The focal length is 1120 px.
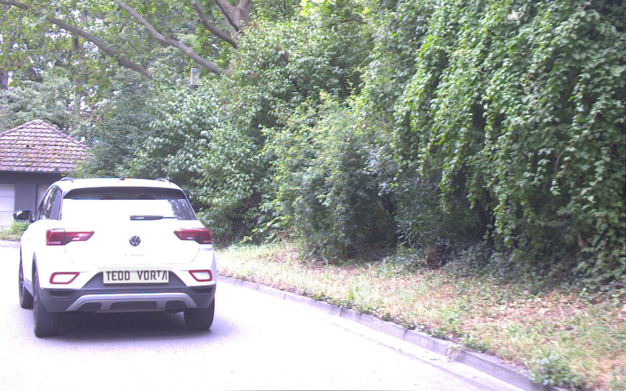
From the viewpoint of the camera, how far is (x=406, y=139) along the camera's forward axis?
1313cm

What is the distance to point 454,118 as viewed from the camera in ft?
39.0

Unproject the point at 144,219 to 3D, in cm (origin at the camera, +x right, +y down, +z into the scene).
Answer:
(-151, 25, 1018)

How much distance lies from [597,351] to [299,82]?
11723 millimetres

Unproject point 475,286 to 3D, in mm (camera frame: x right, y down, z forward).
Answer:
(1855, 1065, 12557)

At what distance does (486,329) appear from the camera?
9.87m

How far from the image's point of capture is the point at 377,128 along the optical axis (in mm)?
13576

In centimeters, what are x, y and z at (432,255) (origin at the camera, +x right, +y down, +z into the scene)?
(155, 81, 1424)

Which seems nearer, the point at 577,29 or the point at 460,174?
the point at 577,29

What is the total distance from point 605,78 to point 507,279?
312cm

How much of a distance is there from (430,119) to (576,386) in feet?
17.9

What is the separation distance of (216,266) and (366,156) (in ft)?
18.2

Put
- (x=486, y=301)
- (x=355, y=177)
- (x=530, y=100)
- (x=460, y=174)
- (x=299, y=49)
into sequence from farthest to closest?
1. (x=299, y=49)
2. (x=355, y=177)
3. (x=460, y=174)
4. (x=486, y=301)
5. (x=530, y=100)

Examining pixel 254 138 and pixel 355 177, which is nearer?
pixel 355 177

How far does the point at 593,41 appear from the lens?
10.2 meters

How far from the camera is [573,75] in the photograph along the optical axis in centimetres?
1011

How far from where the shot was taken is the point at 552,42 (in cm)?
1023

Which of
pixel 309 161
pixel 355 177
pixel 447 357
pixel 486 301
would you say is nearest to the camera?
pixel 447 357

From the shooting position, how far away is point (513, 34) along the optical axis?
10877 mm

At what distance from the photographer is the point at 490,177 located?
11744 mm

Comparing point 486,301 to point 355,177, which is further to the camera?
point 355,177

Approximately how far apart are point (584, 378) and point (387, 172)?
744 centimetres

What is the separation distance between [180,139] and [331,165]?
666 cm
